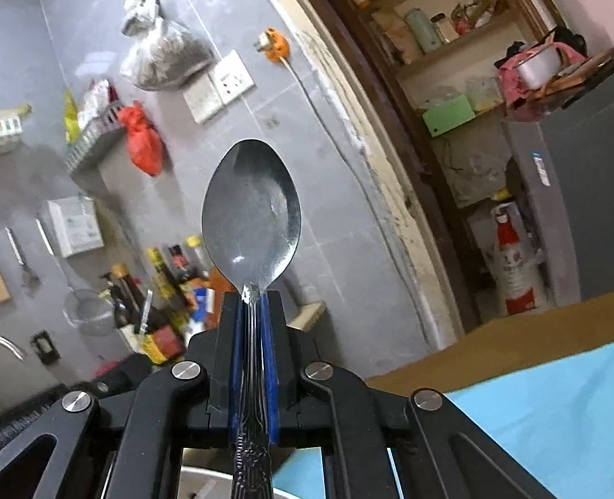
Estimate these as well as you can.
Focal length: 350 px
Measured from the camera, point x=521, y=385 is 24.4 cm away.
Looking at point x=484, y=212 and the steel spoon at x=252, y=222, the one further back is point x=484, y=212.
Straight-line distance, the steel spoon at x=252, y=222 to point x=520, y=396: 26.2 cm.
A straight line from point x=0, y=324 to point x=521, y=385 would be 96.8 cm long.
Point x=266, y=227 appears at a camera distance of 13.4 cm.
